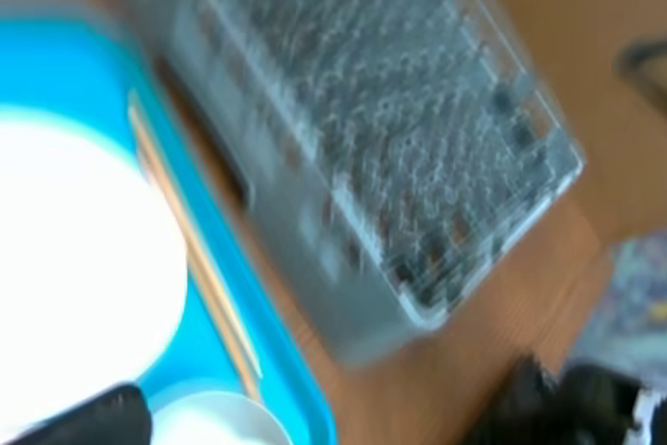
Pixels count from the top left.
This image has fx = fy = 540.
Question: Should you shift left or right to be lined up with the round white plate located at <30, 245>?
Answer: It's left for the round white plate located at <30, 245>.

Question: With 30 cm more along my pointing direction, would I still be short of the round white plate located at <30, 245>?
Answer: No.

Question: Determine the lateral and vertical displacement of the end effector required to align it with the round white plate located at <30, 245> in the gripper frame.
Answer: The sideways and vertical offset from the gripper's axis to the round white plate located at <30, 245> is 23.2 cm left and 8.4 cm down.

